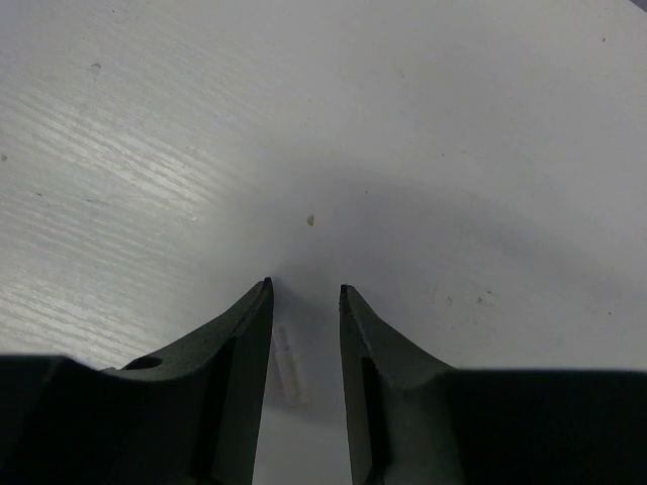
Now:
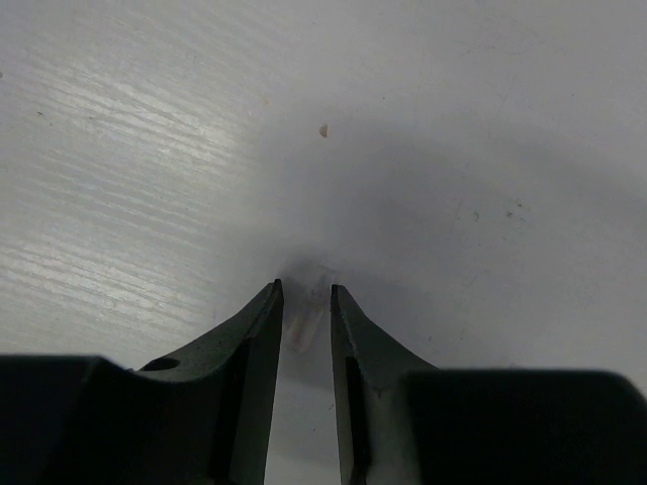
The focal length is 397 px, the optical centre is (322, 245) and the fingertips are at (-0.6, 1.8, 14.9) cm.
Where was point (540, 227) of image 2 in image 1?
[507, 312]
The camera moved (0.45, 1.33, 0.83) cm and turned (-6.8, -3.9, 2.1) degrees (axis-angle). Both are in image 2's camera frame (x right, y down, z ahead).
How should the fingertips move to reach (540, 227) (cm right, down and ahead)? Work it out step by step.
In image 1: (507, 312)
Lens distortion: small
With the camera's turn undone = (507, 312) rotated by (6.8, 3.9, -2.1) degrees = (540, 258)
Parallax in y = 258 - 227 = 31 px
Pixels from centre = 258 - 245 = 13 px
Depth = (focal length * move down - pixels from centre * move ahead) / parallax = (397 * 1.33 - 13 * 0.83) / 31 = (528.01 - 10.79) / 31 = 517.22 / 31 = 16.7 cm
Right of the camera = (x - centre x) * depth / focal length = (540 - 322) * 16.7 / 397 = 9.2 cm
Down from the camera = (y - centre y) * depth / focal length = (227 - 245) * 16.7 / 397 = -0.8 cm
From the fingertips = (right, down, depth) - fingertips = (9.2, -0.8, 16.7) - (-0.6, 1.8, 14.9) = (9.8, -2.6, 1.8) cm
Between the fingers? no
